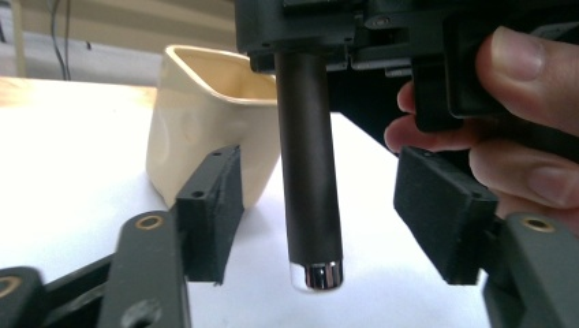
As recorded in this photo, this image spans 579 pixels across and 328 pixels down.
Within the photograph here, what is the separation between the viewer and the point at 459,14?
0.239ft

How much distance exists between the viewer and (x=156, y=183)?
23.2 centimetres

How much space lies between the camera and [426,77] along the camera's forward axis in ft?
0.336

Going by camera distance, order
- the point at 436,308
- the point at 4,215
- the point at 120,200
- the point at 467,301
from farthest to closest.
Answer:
the point at 467,301 > the point at 436,308 > the point at 120,200 > the point at 4,215

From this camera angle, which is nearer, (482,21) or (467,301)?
(482,21)

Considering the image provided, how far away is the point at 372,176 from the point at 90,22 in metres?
1.331

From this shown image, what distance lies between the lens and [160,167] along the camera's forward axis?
0.221 m

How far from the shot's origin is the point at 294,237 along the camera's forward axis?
8.7cm

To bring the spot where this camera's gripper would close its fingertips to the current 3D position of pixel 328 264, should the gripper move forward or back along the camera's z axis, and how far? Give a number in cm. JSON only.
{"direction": "back", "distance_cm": 2.7}

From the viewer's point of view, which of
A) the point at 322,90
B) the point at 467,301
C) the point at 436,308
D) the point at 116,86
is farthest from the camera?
the point at 116,86

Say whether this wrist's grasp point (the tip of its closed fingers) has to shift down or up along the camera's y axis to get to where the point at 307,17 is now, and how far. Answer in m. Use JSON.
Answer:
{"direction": "up", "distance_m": 0.040}

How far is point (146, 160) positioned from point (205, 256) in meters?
0.181

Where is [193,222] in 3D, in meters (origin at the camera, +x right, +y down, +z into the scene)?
(-0.027, 0.016, 0.083)

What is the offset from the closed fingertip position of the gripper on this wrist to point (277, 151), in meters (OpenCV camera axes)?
(-0.019, -0.012, 0.118)

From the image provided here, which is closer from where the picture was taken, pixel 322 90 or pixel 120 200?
pixel 322 90

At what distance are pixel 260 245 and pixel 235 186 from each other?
0.464 feet

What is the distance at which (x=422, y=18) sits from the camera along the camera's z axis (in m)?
0.075

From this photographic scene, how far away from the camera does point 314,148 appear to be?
0.086 metres

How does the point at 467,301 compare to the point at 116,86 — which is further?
the point at 116,86

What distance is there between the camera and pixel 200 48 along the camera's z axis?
22.3cm

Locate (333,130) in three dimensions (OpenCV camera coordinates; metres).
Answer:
(0.074, -0.056, 0.495)

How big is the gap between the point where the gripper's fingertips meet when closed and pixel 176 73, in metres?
0.125

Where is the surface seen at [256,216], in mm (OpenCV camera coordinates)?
(-30, 47, 265)

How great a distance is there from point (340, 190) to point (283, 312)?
7.07 inches

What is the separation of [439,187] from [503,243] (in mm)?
24

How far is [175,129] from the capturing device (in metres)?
0.199

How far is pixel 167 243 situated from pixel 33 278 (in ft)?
0.087
